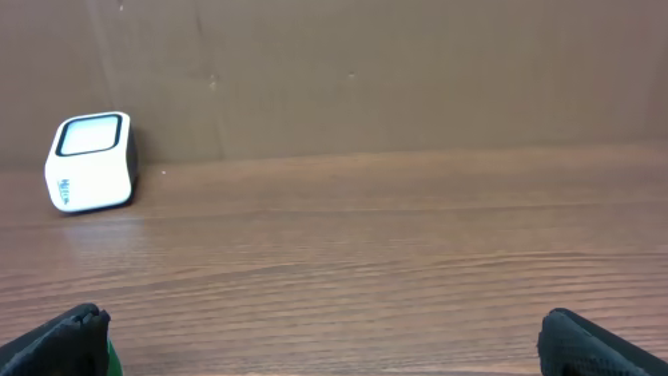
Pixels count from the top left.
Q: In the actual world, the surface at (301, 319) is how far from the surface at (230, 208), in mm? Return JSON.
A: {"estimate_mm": 209}
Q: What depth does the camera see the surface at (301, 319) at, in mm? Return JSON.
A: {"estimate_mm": 353}
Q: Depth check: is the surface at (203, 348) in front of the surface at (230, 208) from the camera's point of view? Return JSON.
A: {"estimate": true}
